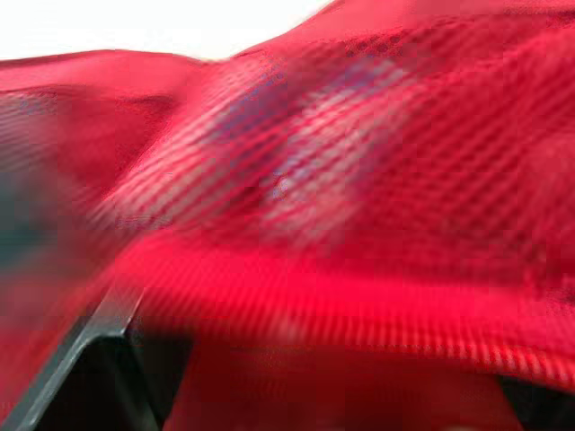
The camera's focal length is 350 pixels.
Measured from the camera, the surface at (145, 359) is 62 mm away.
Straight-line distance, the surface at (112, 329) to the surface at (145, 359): 9 mm.
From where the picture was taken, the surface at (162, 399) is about 66 mm away.
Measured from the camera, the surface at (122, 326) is 57 mm away.
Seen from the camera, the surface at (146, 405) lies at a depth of 64 mm.
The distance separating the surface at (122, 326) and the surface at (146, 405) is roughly 18 mm.
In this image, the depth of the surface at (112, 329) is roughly 56 mm.
